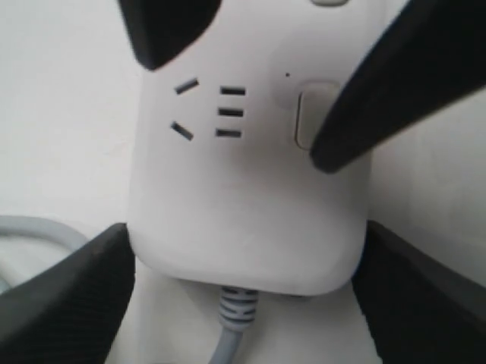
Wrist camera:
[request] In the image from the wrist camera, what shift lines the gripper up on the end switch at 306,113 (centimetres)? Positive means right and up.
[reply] (1.6, 4.9)
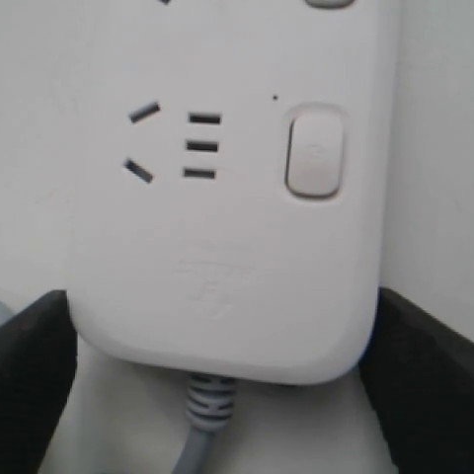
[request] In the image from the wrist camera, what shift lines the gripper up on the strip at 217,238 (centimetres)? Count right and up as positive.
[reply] (-0.1, 3.1)
